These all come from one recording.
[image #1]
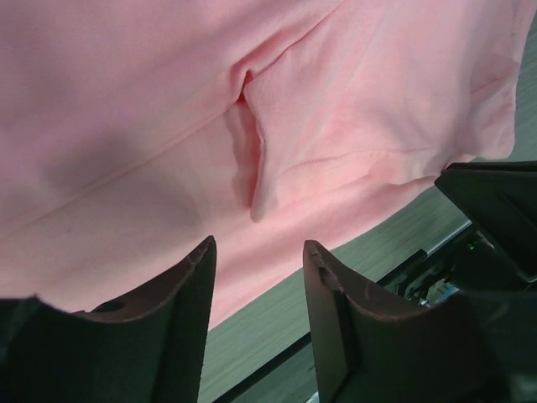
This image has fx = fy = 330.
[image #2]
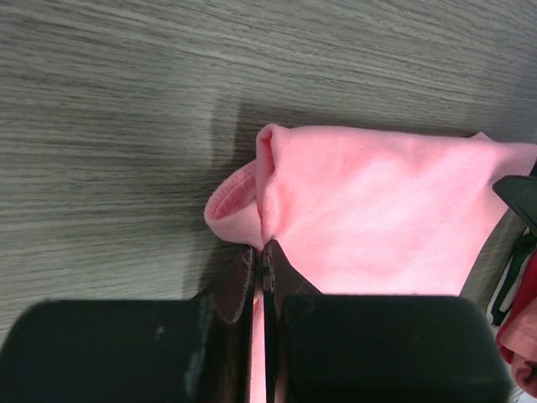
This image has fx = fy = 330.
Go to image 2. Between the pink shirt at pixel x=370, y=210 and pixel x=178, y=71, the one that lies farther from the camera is the pink shirt at pixel x=370, y=210.
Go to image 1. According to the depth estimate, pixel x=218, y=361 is 9.1 in from the camera.
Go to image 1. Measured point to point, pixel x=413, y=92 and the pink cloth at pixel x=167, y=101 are 5.5 in apart.
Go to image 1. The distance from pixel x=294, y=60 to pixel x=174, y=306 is 3.9 in.
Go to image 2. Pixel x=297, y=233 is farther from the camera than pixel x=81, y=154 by 1.7 in.
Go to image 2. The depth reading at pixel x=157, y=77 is 4.6 in.
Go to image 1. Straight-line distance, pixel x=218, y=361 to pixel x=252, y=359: 1.4 in.
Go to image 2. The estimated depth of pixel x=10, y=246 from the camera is 4.5 in.
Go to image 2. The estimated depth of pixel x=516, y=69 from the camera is 8.6 in.
